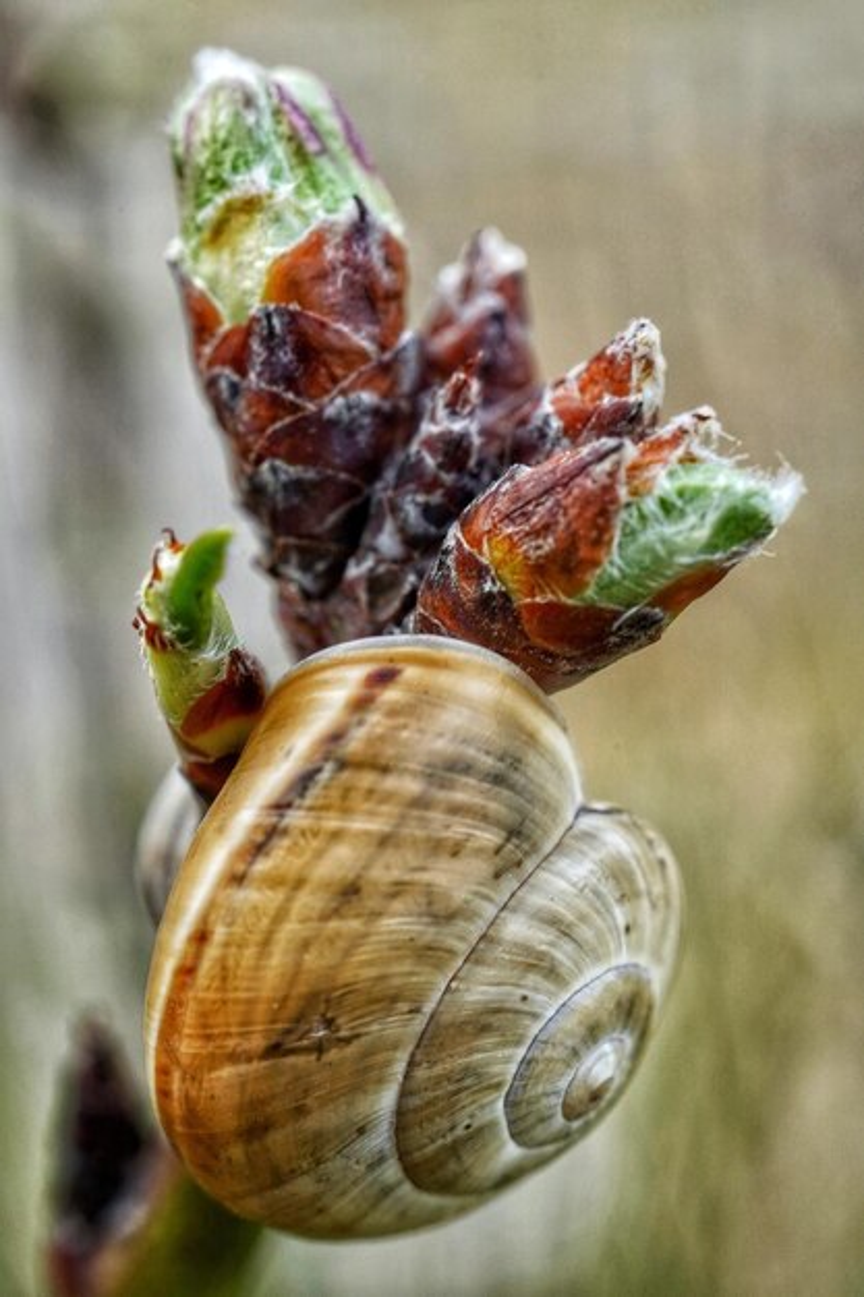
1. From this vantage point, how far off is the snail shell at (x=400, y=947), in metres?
About 0.049 metres.
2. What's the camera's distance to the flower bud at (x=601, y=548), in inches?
About 1.7 inches.
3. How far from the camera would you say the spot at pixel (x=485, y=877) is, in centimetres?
About 4.9 centimetres.
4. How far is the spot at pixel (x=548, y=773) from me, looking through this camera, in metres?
About 0.051 metres.
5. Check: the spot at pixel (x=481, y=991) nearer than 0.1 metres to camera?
Yes.
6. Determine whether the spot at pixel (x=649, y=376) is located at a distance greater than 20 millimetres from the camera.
Yes.
